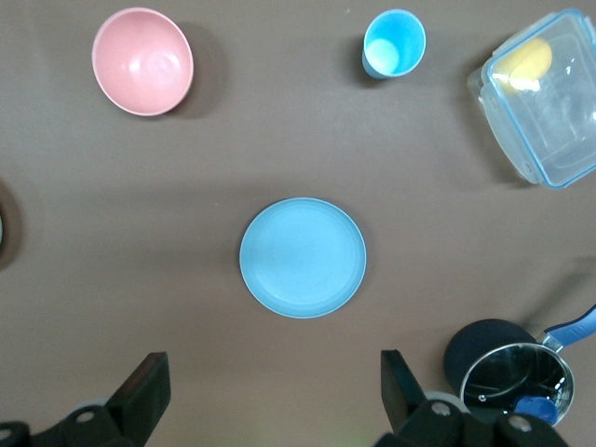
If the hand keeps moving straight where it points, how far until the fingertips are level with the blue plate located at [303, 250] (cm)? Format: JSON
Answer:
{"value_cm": 42.9}
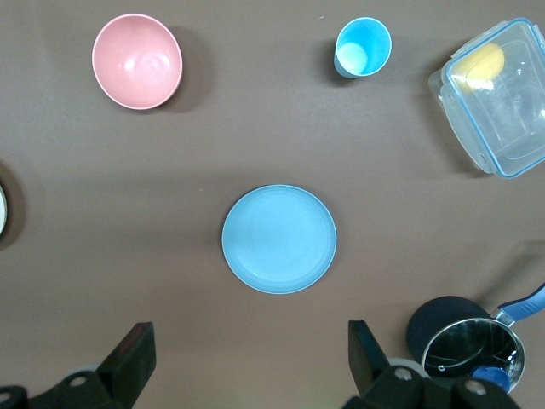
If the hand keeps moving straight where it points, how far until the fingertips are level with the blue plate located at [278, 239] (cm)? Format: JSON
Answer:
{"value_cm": 43.4}
